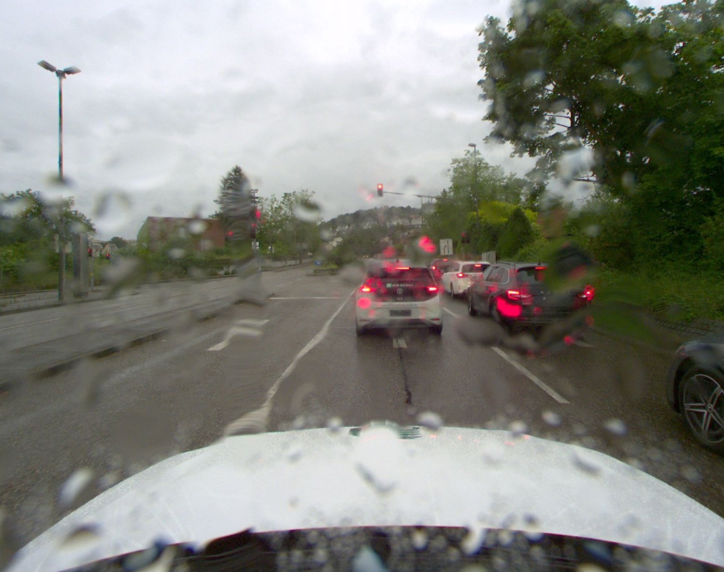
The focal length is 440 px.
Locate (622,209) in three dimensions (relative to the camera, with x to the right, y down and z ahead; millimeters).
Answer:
(7991, -2310, 12903)

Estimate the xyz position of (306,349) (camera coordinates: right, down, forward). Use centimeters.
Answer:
(-94, 106, 759)

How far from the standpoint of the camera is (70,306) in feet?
59.1

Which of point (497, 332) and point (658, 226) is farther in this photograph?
point (658, 226)

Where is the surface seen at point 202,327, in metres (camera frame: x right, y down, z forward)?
(-3.74, 0.93, 10.49)

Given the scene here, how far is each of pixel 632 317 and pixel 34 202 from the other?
85.0 m

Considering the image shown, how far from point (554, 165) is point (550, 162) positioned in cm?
39

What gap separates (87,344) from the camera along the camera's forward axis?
7.75 meters

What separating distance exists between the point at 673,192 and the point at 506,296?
616 cm

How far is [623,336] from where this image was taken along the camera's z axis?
8523 mm

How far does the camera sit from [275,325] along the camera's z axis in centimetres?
1055

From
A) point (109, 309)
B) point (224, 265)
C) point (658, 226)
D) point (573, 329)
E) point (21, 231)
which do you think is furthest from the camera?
point (21, 231)

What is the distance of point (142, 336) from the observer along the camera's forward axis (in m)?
8.66

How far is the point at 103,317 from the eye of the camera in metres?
13.4

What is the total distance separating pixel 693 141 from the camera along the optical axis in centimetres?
955

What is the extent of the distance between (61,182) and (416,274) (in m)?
18.3

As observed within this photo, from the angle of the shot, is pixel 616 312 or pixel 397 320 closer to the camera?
pixel 397 320

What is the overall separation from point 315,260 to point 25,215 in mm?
58151

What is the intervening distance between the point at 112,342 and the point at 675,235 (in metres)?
12.7

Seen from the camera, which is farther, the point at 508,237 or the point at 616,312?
the point at 508,237

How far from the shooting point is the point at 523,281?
26.5 ft

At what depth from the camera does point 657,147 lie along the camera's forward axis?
11.6 m

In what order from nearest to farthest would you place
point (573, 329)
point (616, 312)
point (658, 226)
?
point (573, 329) < point (616, 312) < point (658, 226)
